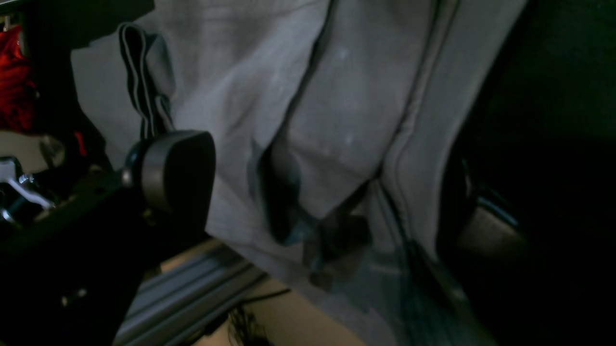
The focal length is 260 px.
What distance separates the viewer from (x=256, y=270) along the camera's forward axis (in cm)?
36.2

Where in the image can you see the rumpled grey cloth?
(270,86)

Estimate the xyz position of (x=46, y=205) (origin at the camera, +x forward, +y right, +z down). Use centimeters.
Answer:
(47.0, -47.5, 5.9)

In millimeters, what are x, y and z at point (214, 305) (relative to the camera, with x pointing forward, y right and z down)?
(323, -116, 163)

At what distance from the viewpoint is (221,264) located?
13.36 inches

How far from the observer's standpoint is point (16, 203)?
1.454ft

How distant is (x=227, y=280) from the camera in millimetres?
333

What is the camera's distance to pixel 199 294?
308 mm

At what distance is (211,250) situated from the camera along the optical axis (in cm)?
36.2

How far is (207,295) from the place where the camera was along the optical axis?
0.314 m

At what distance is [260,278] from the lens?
371 mm
